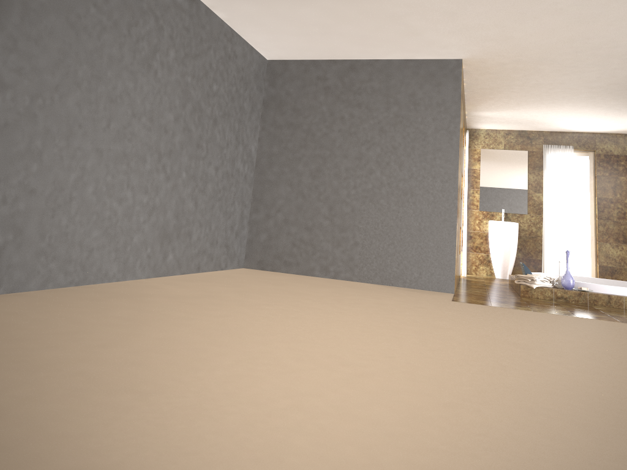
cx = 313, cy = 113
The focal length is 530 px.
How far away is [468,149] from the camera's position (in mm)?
8433

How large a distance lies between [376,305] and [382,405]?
94.2 inches

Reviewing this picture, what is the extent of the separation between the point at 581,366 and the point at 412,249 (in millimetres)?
3083

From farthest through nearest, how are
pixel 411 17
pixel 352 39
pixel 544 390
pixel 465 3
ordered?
pixel 352 39
pixel 411 17
pixel 465 3
pixel 544 390

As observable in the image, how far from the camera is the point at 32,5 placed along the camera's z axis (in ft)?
10.2

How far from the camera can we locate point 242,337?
2429 mm

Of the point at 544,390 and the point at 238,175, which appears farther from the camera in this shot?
the point at 238,175

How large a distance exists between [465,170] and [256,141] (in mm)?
3680

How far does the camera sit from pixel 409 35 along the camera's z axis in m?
5.33

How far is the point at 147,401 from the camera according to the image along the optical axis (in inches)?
58.7

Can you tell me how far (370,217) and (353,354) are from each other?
3487mm

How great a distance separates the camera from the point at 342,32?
5.42 metres

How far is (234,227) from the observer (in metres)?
5.80

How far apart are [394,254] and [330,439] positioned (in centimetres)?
439

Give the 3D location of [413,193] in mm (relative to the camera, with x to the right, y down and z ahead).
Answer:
(1077, 858, 5695)

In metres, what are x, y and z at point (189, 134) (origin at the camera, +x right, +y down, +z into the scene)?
(-1.13, 0.19, 4.83)

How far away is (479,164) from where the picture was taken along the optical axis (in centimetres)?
924

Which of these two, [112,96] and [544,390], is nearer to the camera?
[544,390]

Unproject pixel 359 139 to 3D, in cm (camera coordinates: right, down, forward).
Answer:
(52, 30, 600)

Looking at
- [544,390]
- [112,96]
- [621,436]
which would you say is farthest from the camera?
[112,96]

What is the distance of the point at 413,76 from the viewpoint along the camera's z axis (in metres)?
5.99

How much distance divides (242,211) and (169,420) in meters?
4.63

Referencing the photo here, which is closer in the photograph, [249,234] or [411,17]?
[411,17]
